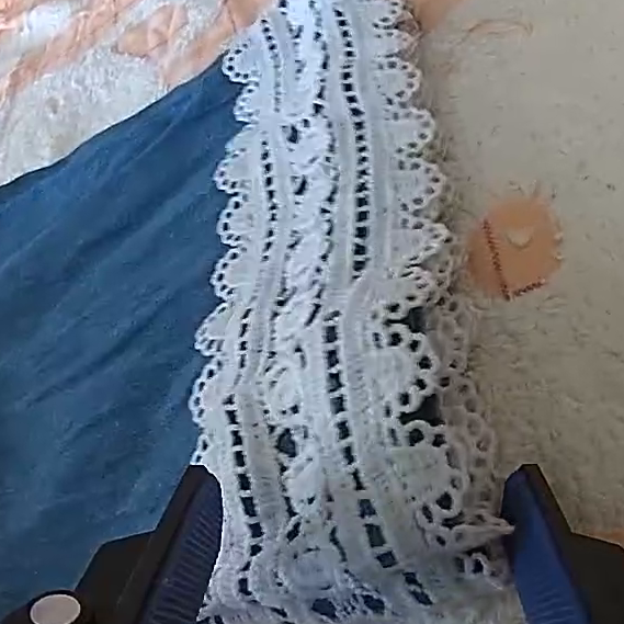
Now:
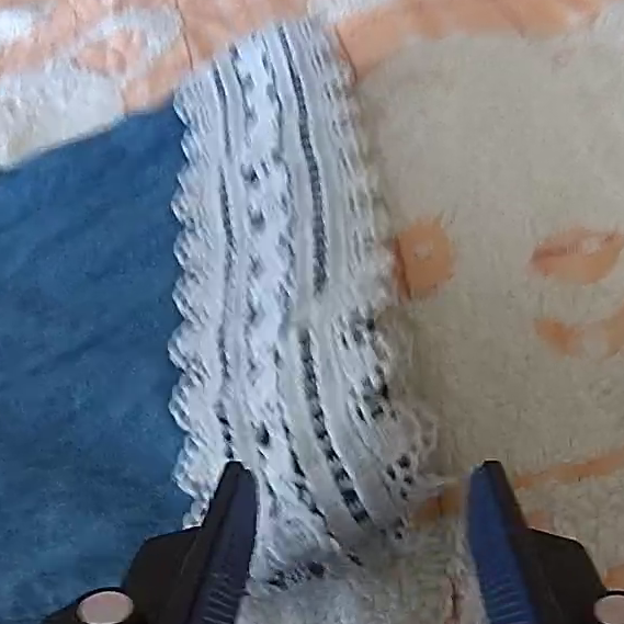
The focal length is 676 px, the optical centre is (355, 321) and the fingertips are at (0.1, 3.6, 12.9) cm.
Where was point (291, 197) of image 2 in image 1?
[333, 158]
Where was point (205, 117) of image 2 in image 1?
[255, 76]
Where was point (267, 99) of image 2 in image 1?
[314, 46]
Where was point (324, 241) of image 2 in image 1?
[367, 212]
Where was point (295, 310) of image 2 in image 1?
[327, 297]
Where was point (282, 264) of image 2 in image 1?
[321, 240]
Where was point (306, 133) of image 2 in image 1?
[350, 80]
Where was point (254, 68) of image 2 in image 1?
[303, 15]
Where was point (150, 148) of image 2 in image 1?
[198, 114]
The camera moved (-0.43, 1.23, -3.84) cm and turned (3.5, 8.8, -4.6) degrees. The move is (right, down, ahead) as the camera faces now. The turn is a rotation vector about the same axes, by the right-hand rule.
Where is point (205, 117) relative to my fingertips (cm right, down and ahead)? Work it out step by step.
Match in image 1: (255, 76)
Lens distortion: too large to triangulate
Estimated depth ≈ 24.6 cm
Right of the camera ≈ -5.7 cm
Down from the camera ≈ -7.8 cm
From the fingertips = (right, down, depth) − fingertips = (-5.7, -7.8, 24.6) − (0.1, 3.6, 12.9) = (-5.8, -11.4, 11.7) cm
Between the fingers? no
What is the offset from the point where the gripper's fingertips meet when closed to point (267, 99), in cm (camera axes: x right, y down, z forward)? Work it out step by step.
Match in image 1: (314, 46)
Lens distortion: too large to triangulate
Estimated depth ≈ 23.1 cm
Right of the camera ≈ -3.2 cm
Down from the camera ≈ -7.9 cm
From the fingertips = (right, down, depth) − fingertips = (-3.2, -7.9, 23.1) − (0.1, 3.6, 12.9) = (-3.3, -11.5, 10.2) cm
Between the fingers? no
